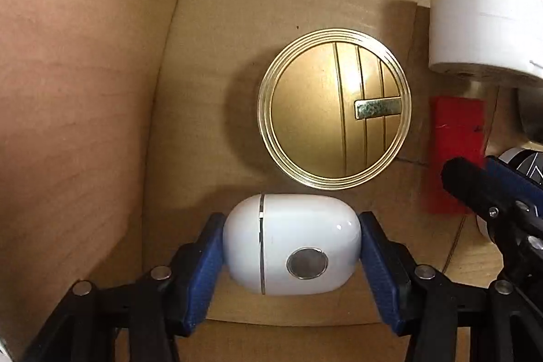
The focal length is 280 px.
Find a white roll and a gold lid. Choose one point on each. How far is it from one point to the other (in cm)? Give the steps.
White roll: pixel (489, 27), depth ≈ 8.4 cm
Gold lid: pixel (333, 95), depth ≈ 10.2 cm
Gap across the image ≈ 6.9 cm
Depth gap = 10.2 − 8.4 = 1.8 cm
Distance = √(gap across the image² + depth gap²) = √(6.9² + 1.8²) = 7.1 cm
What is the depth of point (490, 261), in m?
0.18
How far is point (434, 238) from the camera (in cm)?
16.1
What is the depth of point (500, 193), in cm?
8.5
